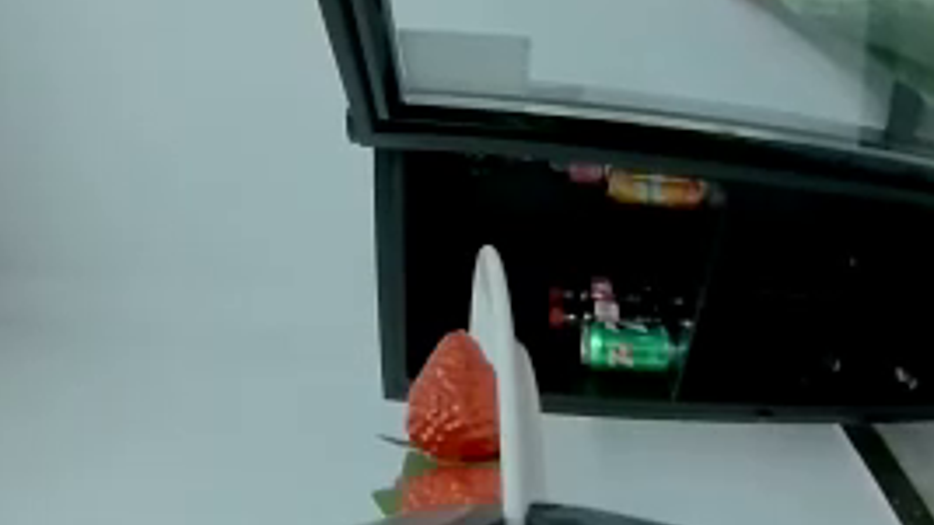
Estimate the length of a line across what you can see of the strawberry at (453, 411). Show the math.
Physical size ≈ 3.6 cm
Edges: (453, 334), (453, 460)
Size in pixels = 460 - 334 = 126 px
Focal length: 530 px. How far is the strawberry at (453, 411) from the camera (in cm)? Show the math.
Distance = focal length · physical size / size in pixels = 530 · 3.6 / 126 = 15.1 cm
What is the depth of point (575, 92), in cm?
44.8
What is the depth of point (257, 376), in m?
1.123
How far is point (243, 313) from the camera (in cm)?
120.6
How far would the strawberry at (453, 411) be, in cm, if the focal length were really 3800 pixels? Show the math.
Distance = focal length · physical size / size in pixels = 3800 · 3.6 / 126 = 108.6 cm
